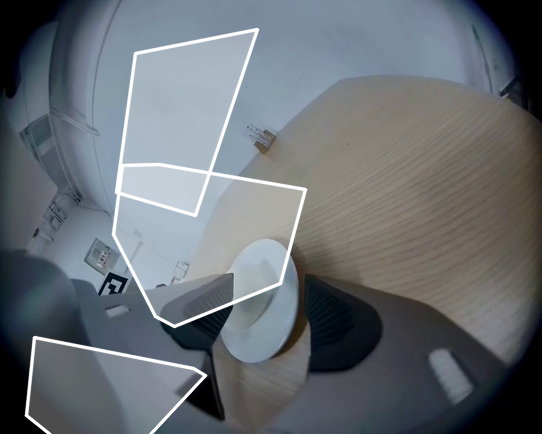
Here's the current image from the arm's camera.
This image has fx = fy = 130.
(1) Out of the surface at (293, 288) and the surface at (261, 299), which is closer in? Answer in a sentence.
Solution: The surface at (293, 288) is in front.
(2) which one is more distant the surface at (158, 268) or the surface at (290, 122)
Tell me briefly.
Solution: Probably the surface at (158, 268).
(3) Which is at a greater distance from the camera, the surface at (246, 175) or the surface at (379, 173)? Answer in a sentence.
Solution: The surface at (246, 175) is further away.
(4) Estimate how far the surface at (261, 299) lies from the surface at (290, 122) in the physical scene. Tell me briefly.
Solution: Estimated: 613 millimeters.
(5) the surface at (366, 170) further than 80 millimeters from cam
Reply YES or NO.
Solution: YES
